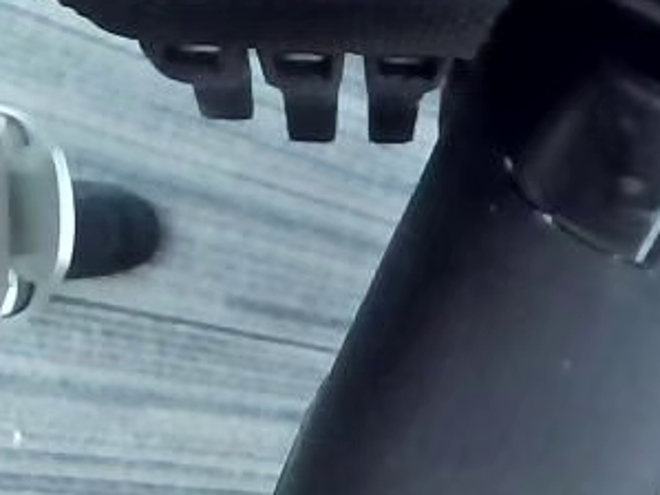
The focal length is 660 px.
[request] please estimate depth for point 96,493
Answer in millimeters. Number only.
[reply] 506
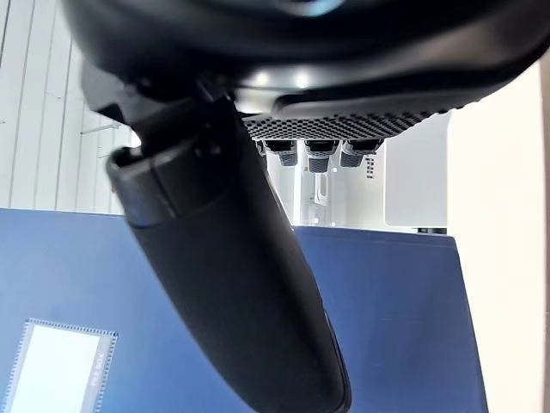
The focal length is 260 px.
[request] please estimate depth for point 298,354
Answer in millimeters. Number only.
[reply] 67
